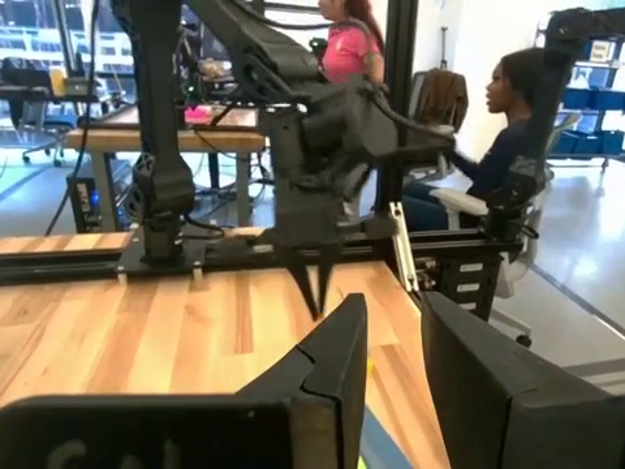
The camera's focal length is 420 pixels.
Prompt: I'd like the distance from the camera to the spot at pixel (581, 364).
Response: Approximately 179.9 centimeters

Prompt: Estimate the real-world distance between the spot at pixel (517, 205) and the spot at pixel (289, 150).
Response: Approximately 52.4 centimeters

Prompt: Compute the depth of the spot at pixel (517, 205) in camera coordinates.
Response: Approximately 74.3 centimeters

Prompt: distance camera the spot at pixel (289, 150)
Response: Approximately 40.3 centimeters

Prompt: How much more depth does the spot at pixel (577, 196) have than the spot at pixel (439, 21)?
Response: Approximately 79.2 centimeters

